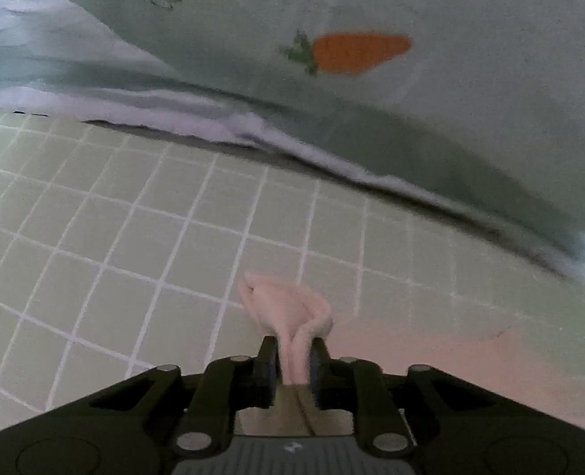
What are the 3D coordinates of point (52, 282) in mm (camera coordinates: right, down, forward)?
(-132, 22, 145)

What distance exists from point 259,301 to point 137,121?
0.564 feet

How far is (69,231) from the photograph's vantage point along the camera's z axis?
16.5cm

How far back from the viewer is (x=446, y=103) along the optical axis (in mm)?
163

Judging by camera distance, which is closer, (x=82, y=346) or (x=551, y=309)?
(x=82, y=346)

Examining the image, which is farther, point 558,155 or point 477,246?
point 477,246

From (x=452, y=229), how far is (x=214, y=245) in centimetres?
17.7

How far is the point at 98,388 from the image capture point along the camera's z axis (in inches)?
4.83

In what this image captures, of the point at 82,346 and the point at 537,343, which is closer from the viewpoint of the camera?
the point at 82,346

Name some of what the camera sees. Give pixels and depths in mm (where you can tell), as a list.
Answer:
- green gridded mat (114, 231): 173 mm
- pale pink garment (449, 369)

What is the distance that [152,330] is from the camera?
0.147 m

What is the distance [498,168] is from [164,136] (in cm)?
24.1

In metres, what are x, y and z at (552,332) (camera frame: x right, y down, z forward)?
(0.217, 0.075, 0.204)

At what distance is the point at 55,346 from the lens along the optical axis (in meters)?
0.127

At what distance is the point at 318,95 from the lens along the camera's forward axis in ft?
0.619

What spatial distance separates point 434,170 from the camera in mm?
217

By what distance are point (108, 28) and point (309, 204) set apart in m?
0.196

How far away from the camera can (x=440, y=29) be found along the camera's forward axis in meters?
0.127
